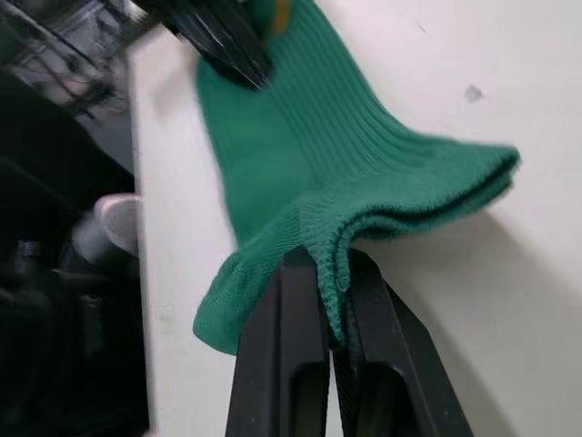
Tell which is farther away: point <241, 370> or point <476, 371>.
point <476, 371>
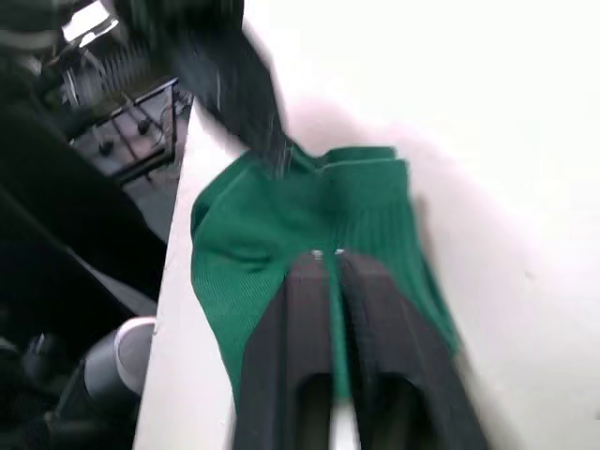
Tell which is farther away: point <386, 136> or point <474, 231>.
point <386, 136>
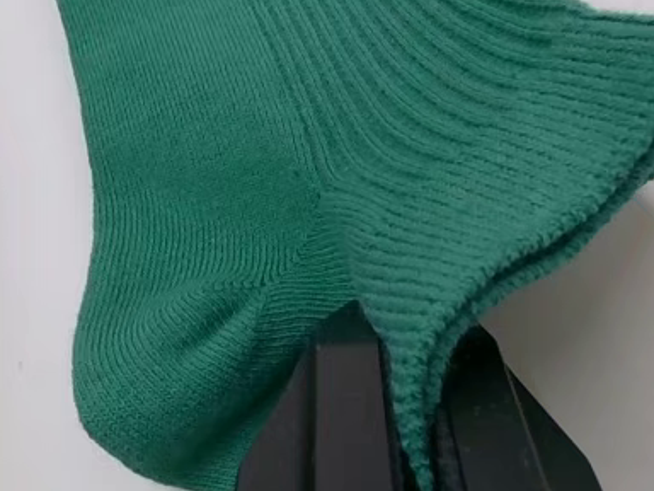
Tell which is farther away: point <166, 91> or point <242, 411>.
point <166, 91>
